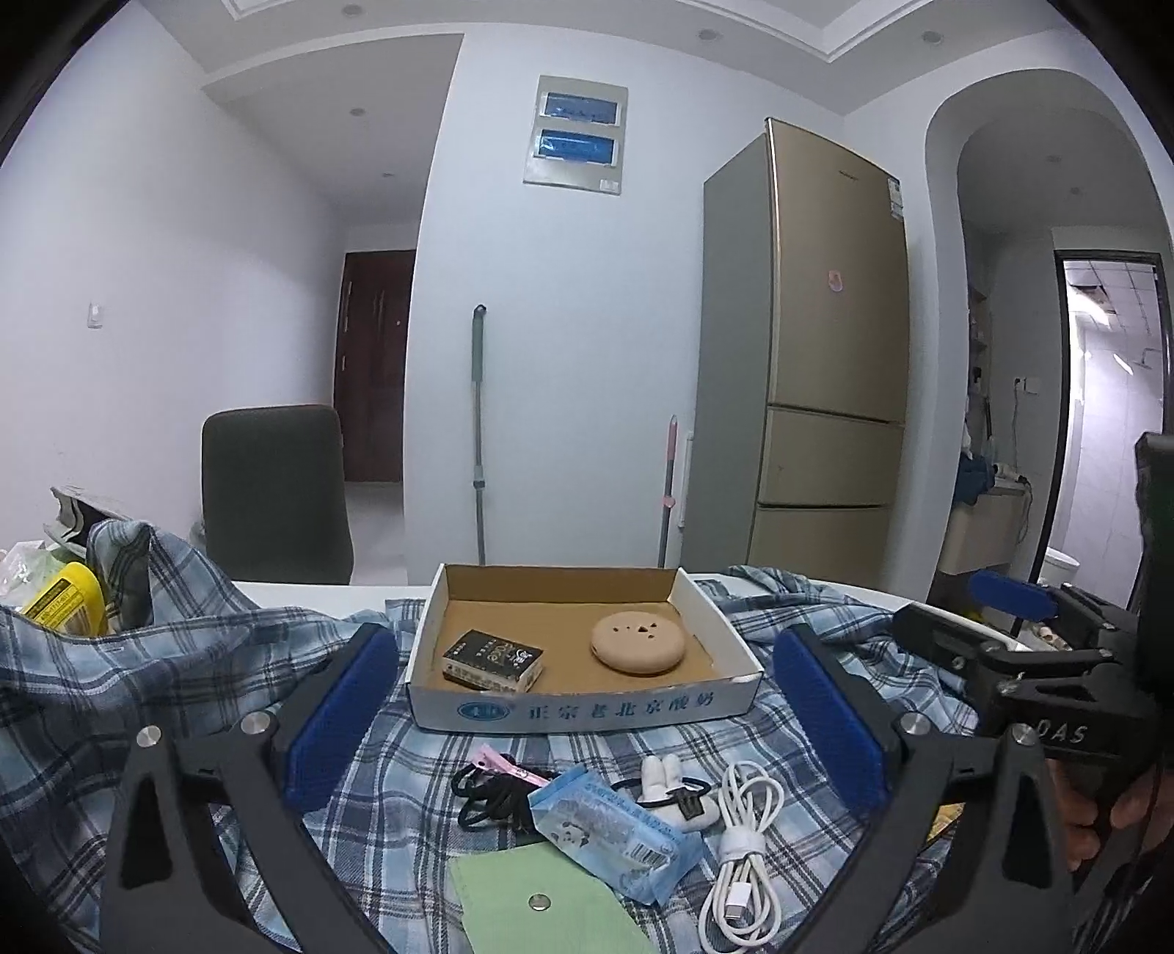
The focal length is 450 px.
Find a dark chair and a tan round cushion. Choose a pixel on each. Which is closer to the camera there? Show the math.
Dark chair: pixel (276, 492), depth ~ 85.2 cm
Tan round cushion: pixel (639, 643), depth ~ 36.0 cm
Depths: 36.0 < 85.2
Closer: tan round cushion
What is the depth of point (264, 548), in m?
0.869
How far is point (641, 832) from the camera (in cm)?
15.6
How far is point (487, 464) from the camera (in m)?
1.418
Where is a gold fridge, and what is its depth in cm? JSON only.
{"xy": [822, 352], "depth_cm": 99.8}
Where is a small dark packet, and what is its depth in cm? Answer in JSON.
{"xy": [494, 661], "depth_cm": 30.6}
